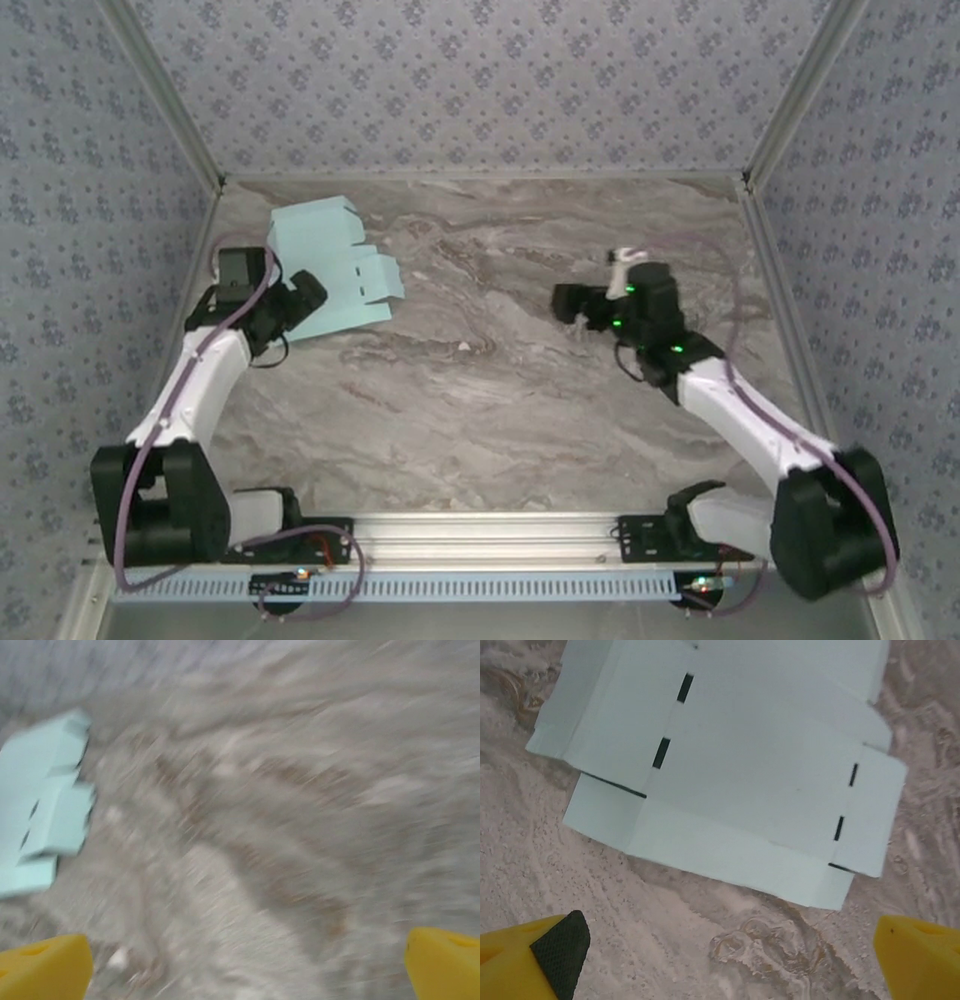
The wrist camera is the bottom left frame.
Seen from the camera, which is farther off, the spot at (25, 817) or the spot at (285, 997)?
the spot at (25, 817)
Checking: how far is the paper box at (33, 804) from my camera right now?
about 435 mm
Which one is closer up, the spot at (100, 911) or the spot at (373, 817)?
the spot at (373, 817)
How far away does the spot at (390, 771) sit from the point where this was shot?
about 286 mm
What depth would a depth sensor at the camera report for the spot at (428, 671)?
about 326 mm
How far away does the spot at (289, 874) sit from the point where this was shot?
about 274 mm
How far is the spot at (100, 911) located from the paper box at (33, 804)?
about 205 mm
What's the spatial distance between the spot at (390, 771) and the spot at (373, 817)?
about 49 mm
